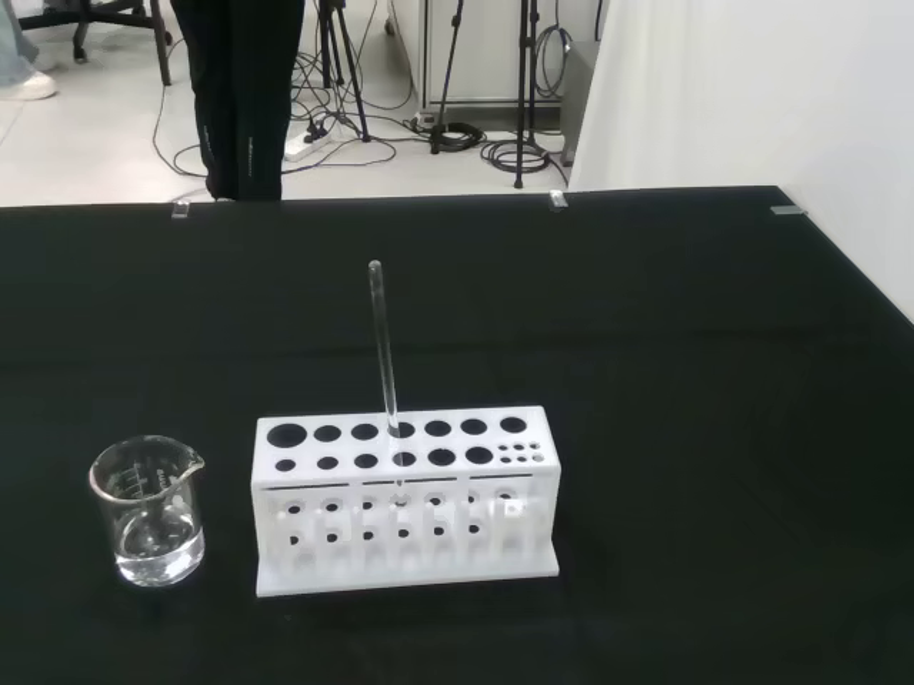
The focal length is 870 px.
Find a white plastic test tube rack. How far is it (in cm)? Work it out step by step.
Location: (404, 495)
Endpoints: (254, 508), (556, 491)
Size in pixels = sqrt((556 - 254)**2 + (508 - 491)**2) = 302 px
Real size ~ 22.5 cm
Distance from the camera = focal length * real size / size in pixels = 870 * 22.5 / 302 = 64.8 cm
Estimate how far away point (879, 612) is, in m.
0.667
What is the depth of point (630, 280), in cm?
103.5
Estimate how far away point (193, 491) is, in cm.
64.3
